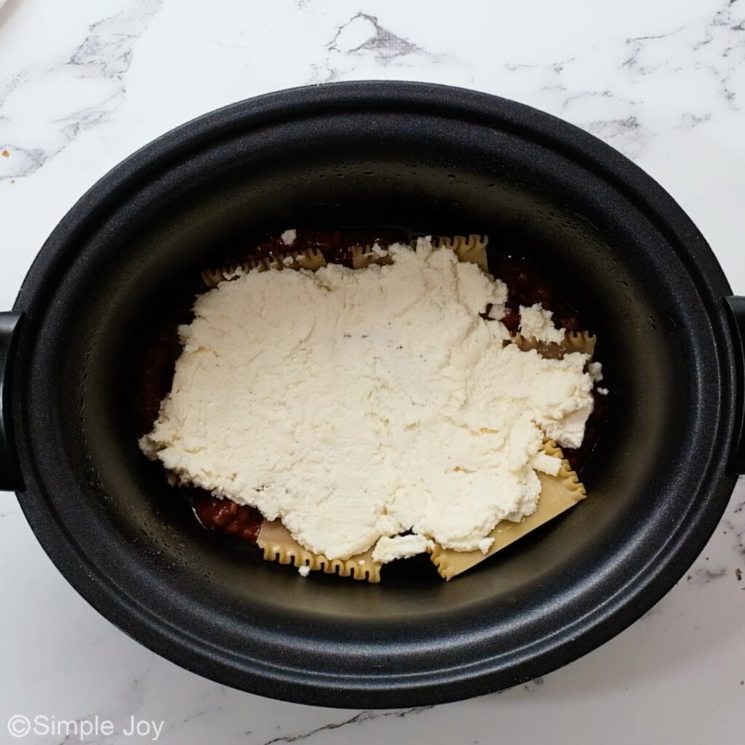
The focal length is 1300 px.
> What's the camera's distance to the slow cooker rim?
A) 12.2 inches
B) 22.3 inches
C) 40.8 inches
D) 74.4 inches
B)
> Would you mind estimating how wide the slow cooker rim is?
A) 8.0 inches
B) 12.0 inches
B)
